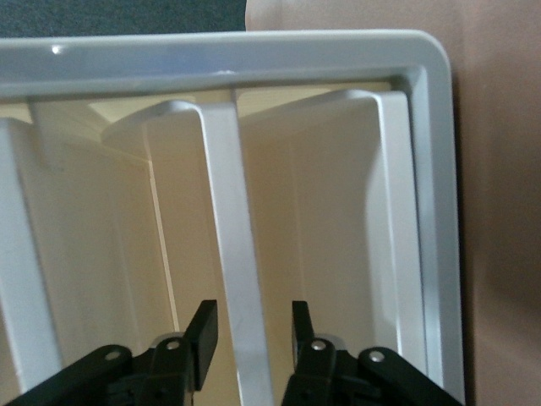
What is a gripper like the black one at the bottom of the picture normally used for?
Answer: It is used for grasping and holding objects so a robot or person can move them.
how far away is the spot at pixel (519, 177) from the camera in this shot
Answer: From the viewpoint of this photo, the spot at pixel (519, 177) is 106 mm away.
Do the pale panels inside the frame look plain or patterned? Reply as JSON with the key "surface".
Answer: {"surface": "plain"}
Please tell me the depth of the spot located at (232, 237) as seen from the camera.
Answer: In this image, the depth of the spot located at (232, 237) is roughly 109 mm.
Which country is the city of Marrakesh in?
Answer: Morocco
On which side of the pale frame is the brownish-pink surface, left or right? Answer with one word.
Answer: Right
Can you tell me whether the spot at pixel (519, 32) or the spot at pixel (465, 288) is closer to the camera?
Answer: Of the spot at pixel (519, 32) and the spot at pixel (465, 288), the one in front from the camera's view is the spot at pixel (519, 32).
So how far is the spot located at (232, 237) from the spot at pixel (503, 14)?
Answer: Measured in 3D, the distance from the spot located at (232, 237) to the spot at pixel (503, 14) is 113 mm.
